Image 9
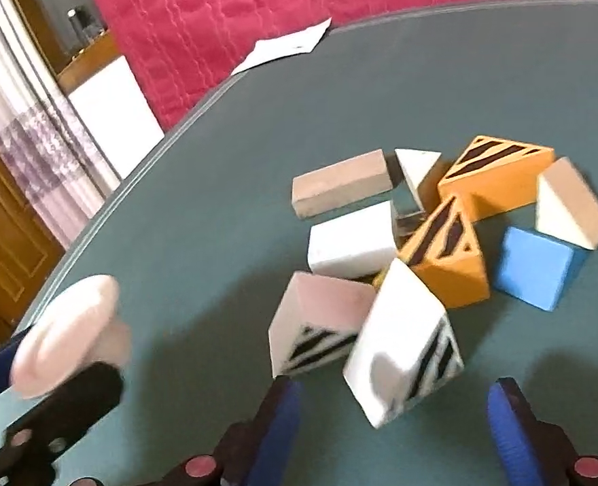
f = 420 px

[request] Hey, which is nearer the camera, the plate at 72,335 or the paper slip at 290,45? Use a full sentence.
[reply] Checking the plate at 72,335 against the paper slip at 290,45, the one with less depth is the plate.
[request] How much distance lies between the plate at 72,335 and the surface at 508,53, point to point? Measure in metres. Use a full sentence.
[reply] The distance from the plate at 72,335 to the surface at 508,53 is 0.365 m.
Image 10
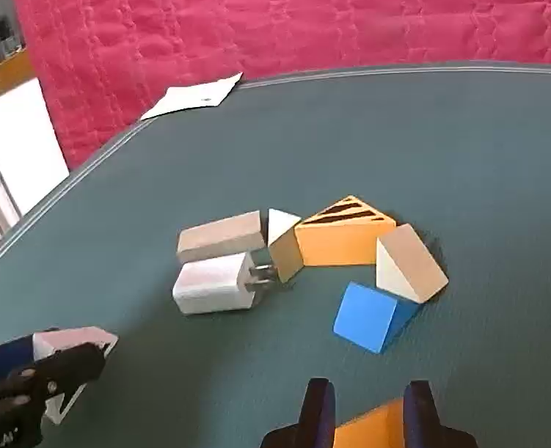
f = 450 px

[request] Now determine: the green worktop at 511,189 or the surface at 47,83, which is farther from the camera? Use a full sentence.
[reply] Of the two, the green worktop at 511,189 and the surface at 47,83, the farther is the surface at 47,83.
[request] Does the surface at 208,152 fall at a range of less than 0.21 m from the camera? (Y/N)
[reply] N
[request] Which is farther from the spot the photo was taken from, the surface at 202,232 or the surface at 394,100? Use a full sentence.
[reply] For the surface at 202,232 versus the surface at 394,100, the deeper object is the surface at 394,100.
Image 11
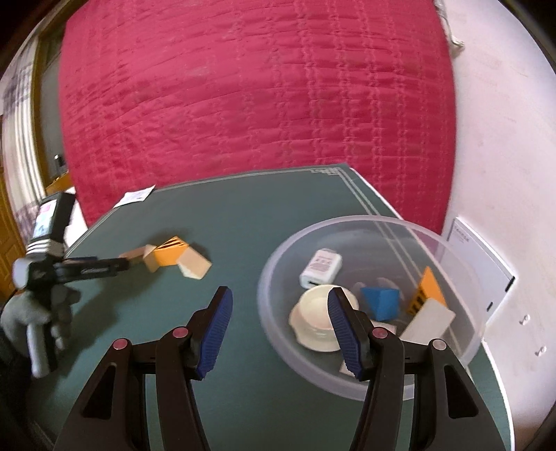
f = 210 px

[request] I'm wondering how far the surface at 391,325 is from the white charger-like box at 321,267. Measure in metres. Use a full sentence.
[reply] In the real scene, the white charger-like box at 321,267 and the surface at 391,325 are separated by 0.089 m, point to point.
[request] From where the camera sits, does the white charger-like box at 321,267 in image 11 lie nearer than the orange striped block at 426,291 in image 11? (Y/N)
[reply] N
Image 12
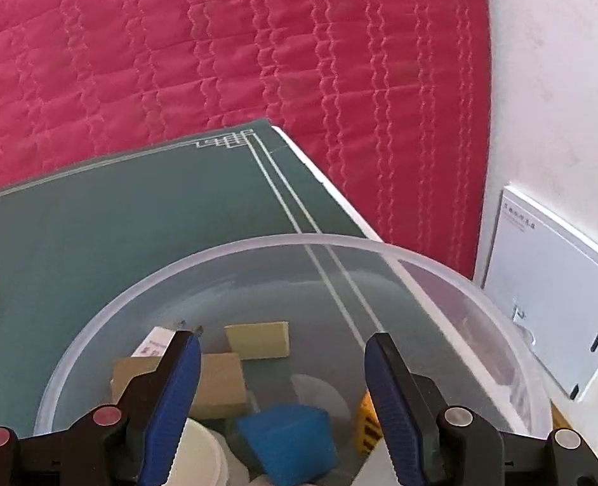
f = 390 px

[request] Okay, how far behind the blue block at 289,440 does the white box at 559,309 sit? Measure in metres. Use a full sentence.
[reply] Subtracting the depth of the blue block at 289,440 from that of the white box at 559,309 gives 0.532 m.
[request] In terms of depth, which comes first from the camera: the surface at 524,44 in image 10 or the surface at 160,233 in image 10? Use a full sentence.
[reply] In the comparison between the surface at 524,44 in image 10 and the surface at 160,233 in image 10, the closer to the camera is the surface at 160,233 in image 10.
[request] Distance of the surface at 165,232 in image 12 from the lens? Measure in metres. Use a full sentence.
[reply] From the lens, the surface at 165,232 in image 12 is about 0.323 m away.
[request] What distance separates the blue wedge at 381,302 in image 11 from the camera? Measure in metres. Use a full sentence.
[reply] The camera is separated from the blue wedge at 381,302 in image 11 by 0.159 m.
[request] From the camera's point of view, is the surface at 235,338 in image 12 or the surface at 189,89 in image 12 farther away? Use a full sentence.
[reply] Between the surface at 235,338 in image 12 and the surface at 189,89 in image 12, the one that lies farther from the camera is the surface at 189,89 in image 12.
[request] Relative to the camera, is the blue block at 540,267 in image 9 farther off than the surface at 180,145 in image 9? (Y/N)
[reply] N
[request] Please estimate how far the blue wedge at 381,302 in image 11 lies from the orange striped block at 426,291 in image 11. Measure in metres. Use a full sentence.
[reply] Measured in 3D, the distance from the blue wedge at 381,302 in image 11 to the orange striped block at 426,291 in image 11 is 0.041 m.
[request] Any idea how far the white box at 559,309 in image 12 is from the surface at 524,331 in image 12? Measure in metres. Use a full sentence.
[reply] A string stretched from the white box at 559,309 in image 12 to the surface at 524,331 in image 12 would measure 0.137 m.
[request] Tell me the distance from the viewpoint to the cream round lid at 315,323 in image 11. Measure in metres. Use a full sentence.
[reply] Relative to the camera, the cream round lid at 315,323 in image 11 sits at a depth of 0.154 m.
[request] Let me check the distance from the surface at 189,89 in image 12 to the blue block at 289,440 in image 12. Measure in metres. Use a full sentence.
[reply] The straight-line distance between the surface at 189,89 in image 12 and the blue block at 289,440 in image 12 is 0.543 m.
